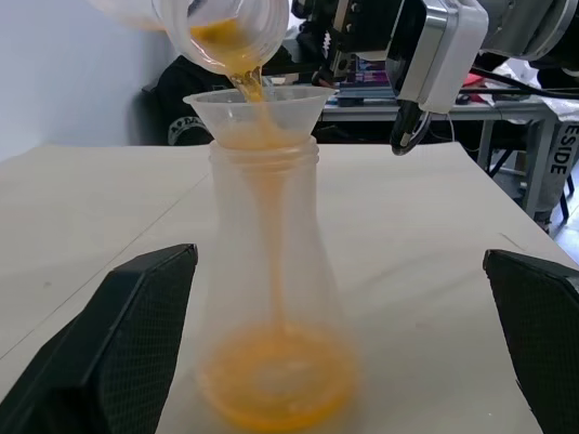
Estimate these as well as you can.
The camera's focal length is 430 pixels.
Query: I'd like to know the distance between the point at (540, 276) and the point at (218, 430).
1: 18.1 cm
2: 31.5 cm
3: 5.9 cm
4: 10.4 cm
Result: 1
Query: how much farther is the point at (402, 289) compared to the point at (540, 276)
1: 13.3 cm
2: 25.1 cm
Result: 2
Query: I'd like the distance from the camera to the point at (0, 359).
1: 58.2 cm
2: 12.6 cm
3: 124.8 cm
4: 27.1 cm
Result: 4
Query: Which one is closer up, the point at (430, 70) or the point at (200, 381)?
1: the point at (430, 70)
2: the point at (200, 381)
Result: 1
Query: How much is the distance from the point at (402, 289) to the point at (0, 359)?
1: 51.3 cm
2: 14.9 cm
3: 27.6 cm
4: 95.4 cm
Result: 3
